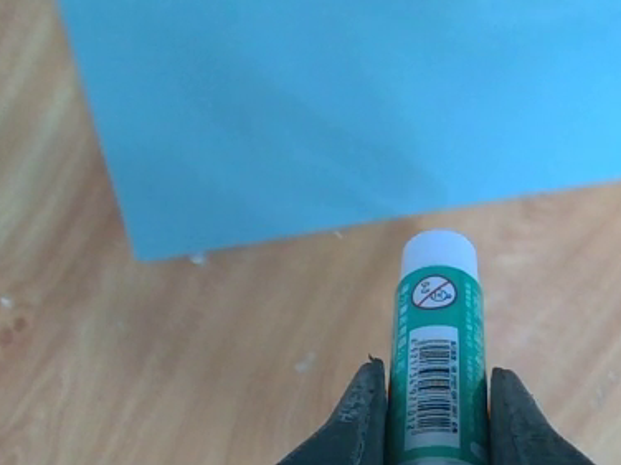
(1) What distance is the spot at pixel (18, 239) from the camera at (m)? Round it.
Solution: 0.20
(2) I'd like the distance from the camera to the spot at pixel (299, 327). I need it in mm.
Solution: 199
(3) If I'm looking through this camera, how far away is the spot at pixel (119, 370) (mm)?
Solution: 205
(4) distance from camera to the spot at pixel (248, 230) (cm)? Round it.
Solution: 19
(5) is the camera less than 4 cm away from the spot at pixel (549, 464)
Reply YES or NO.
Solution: NO
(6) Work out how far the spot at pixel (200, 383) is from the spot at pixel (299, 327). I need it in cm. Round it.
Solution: 3
